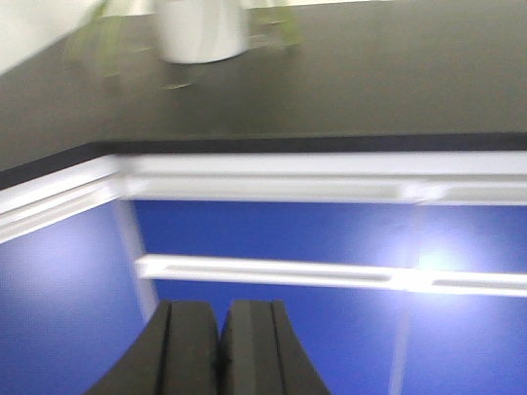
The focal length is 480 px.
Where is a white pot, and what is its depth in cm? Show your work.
Location: (199, 31)
Endpoints: (157, 31), (247, 31)
Apparent span = 247 - 157 = 90 px
Physical span ≈ 14.7 cm
Depth = focal length * physical span / apparent span = 480 * 14.7 / 90 = 78.4 cm
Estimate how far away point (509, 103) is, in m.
0.520
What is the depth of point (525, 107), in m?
0.509
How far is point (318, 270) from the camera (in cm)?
62.2
